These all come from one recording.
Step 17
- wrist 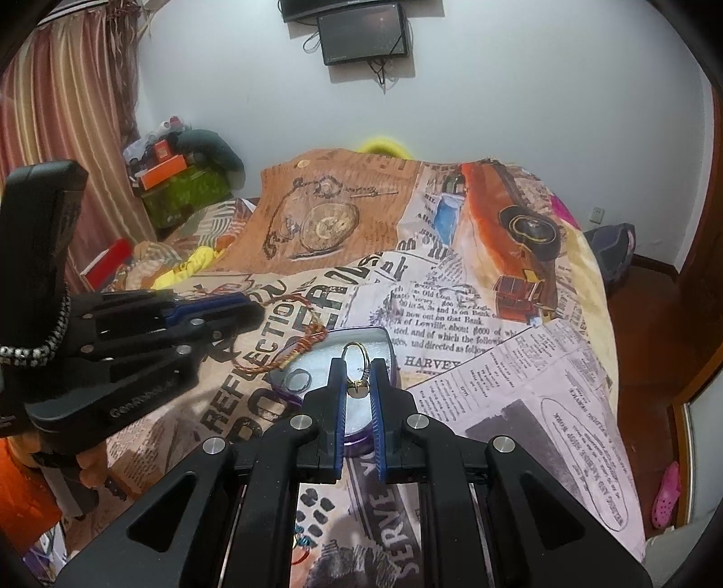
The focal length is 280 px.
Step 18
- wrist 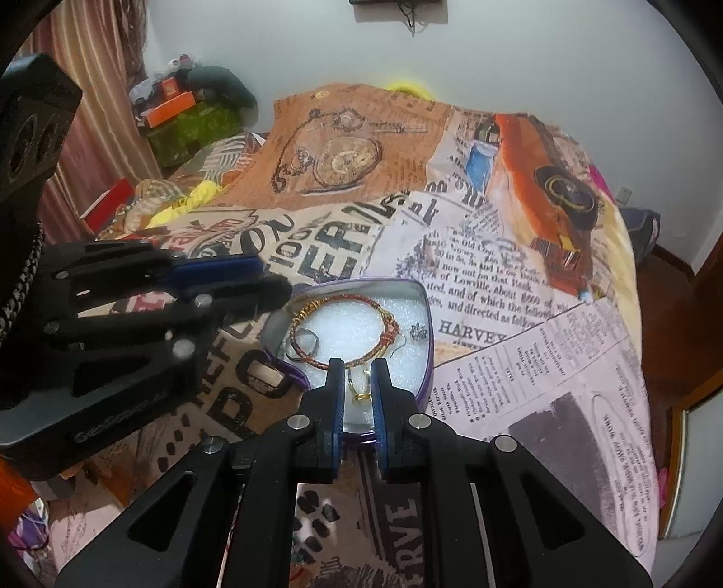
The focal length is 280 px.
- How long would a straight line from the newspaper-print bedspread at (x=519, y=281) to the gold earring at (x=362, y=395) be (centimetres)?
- 14.8 cm
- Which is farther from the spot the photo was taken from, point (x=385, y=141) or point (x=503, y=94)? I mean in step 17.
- point (x=385, y=141)
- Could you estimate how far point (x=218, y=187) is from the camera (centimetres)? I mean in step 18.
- 58.2 cm
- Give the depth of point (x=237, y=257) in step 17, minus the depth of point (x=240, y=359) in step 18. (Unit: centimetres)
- 39.4 cm
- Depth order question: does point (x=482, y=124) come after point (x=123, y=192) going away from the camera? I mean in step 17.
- no
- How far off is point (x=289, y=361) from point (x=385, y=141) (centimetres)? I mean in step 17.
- 130.0 cm
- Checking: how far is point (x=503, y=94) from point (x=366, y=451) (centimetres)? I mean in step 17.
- 138.0 cm
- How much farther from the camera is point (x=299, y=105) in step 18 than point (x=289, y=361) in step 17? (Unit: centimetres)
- 27.0 cm
